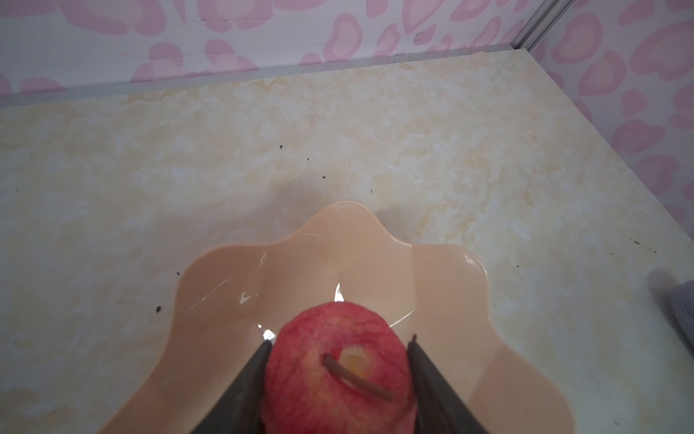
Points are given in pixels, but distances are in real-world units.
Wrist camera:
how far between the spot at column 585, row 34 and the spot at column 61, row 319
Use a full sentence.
The spot at column 585, row 34 and the spot at column 61, row 319 sit about 77.2 centimetres from each other.
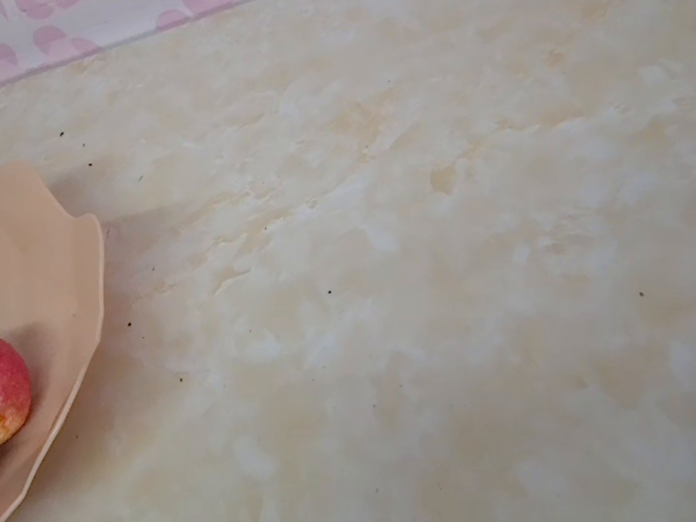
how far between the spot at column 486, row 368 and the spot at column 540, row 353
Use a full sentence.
The spot at column 486, row 368 and the spot at column 540, row 353 sit about 2.5 centimetres from each other.
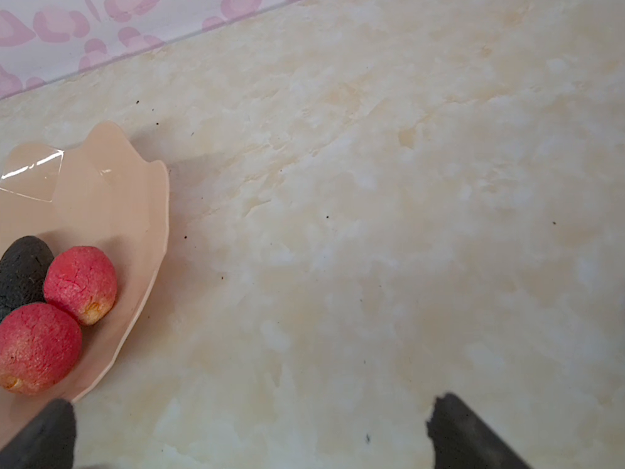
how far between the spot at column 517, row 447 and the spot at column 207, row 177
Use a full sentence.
The spot at column 517, row 447 and the spot at column 207, row 177 sit about 28.5 centimetres from each other.
